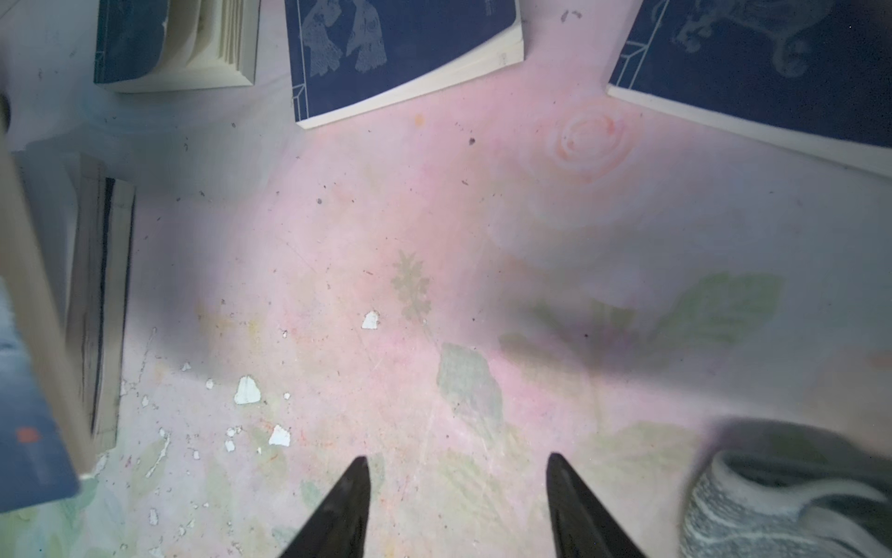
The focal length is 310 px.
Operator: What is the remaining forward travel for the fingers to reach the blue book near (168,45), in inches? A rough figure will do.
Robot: 7 inches
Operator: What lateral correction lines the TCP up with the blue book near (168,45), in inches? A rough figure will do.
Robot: 7 inches to the left
